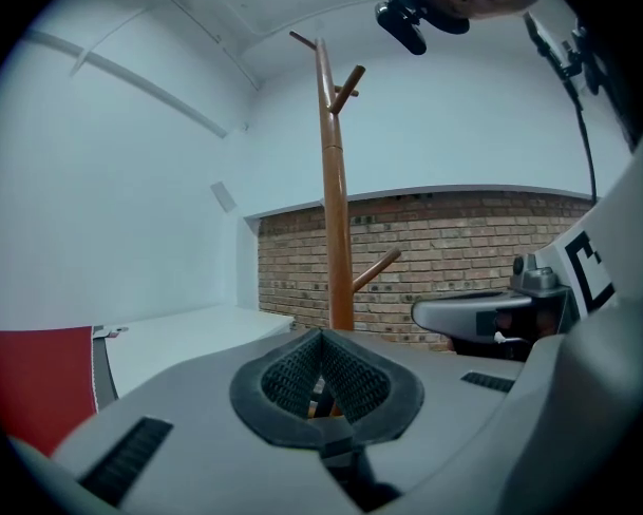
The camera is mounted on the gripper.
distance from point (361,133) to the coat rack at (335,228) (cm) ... 93.2
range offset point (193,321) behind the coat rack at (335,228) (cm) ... 45.6
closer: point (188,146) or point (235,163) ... point (188,146)
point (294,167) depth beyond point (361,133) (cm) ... 16.2
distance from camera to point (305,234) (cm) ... 107.1
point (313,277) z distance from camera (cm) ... 104.0
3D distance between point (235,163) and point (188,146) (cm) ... 42.2
